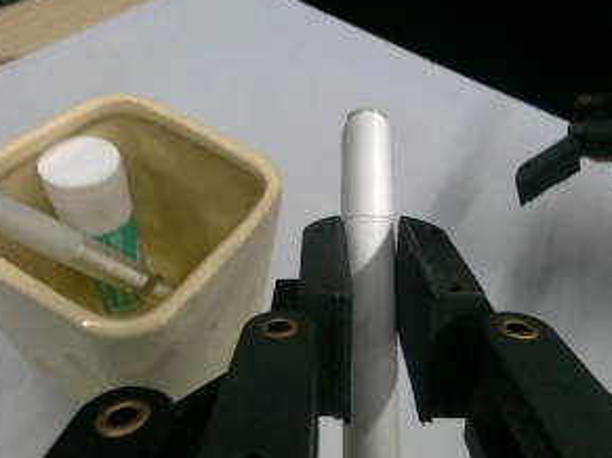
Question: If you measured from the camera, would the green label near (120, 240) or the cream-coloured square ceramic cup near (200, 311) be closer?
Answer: It's the cream-coloured square ceramic cup.

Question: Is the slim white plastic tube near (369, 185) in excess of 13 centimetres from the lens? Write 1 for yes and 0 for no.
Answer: 0

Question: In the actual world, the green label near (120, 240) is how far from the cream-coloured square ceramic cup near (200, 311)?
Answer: Straight line: 6.0 centimetres.

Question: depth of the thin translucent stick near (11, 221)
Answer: Approximately 13.9 centimetres.

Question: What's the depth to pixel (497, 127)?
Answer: 38.6 centimetres or so.

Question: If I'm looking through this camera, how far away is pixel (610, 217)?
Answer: It's roughly 33.9 centimetres from the lens.

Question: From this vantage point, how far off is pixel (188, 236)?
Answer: 21.7 centimetres.

